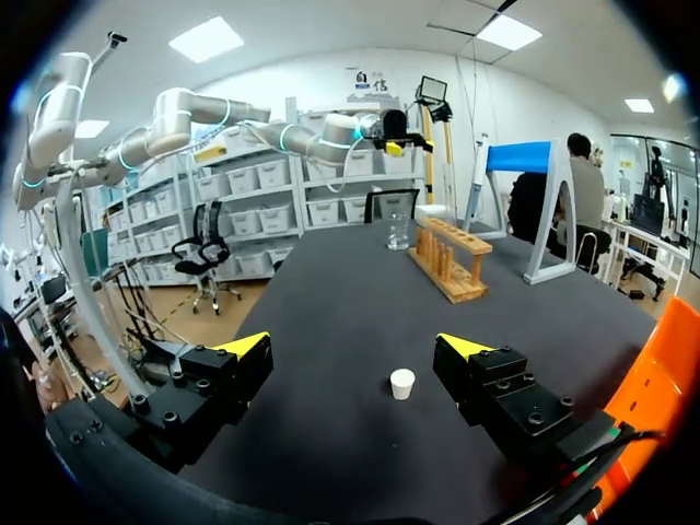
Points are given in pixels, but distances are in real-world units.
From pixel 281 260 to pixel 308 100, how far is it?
1812 millimetres

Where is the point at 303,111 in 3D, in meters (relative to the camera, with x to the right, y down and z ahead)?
(-0.564, -1.599, 2.139)

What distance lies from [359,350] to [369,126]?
0.608 meters

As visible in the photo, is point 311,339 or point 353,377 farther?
point 311,339

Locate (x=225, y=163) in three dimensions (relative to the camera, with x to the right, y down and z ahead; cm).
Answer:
(-145.1, -104.4, 216.0)

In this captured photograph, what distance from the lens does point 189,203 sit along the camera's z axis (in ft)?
6.967

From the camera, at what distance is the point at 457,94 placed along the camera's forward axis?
2.116 m

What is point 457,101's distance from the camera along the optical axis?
2.146 m

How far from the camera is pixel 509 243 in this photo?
543 millimetres

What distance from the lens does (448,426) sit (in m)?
0.142

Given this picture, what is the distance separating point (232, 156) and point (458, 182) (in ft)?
8.188

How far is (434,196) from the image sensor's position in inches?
97.83

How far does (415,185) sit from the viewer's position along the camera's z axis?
7.518 ft

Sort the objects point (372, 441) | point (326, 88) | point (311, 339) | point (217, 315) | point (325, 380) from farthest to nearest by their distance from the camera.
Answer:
point (326, 88), point (217, 315), point (311, 339), point (325, 380), point (372, 441)

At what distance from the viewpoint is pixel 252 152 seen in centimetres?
188.2

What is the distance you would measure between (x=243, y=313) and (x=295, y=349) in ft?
5.772

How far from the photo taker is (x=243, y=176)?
1899 millimetres

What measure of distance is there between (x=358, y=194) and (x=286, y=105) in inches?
45.37

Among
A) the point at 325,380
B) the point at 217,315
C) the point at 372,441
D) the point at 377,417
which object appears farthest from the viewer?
the point at 217,315

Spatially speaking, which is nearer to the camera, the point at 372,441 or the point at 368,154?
the point at 372,441

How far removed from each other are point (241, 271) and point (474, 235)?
89.13 inches

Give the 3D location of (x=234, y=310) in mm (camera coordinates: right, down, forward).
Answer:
(-1059, 474, 1803)
